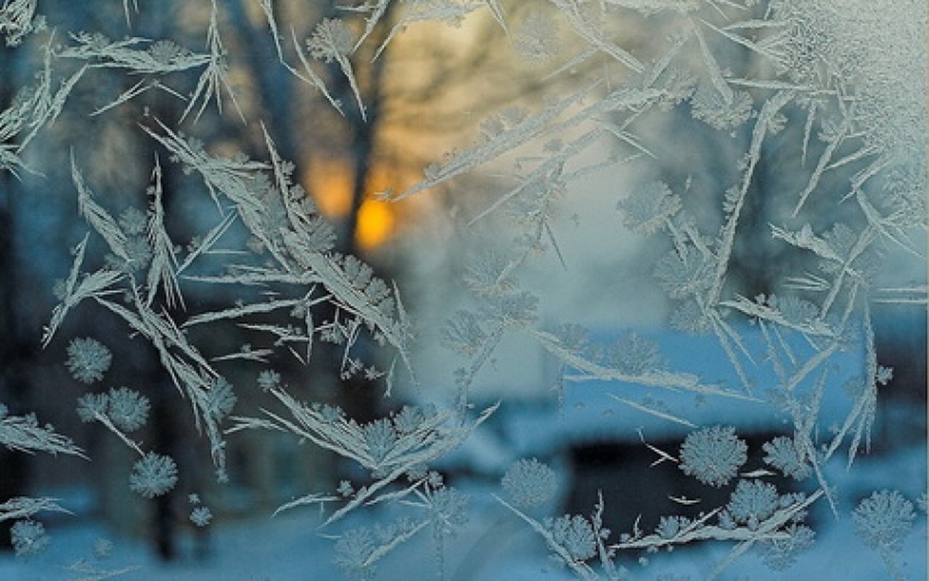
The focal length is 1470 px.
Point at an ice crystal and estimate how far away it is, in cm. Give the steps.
Position in the image: (883, 520)
Opposite edges: (858, 535), (912, 503)
Span in pixels = √((912 - 858)² + (535 - 503)²) = 63 px
True span ≈ 1.5 cm
Depth = focal length × true span / span in pixels = 1470 × 1.5 / 63 = 35.0 cm
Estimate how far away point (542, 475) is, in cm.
34.7
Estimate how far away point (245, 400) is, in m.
0.346
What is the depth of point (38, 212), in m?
0.346
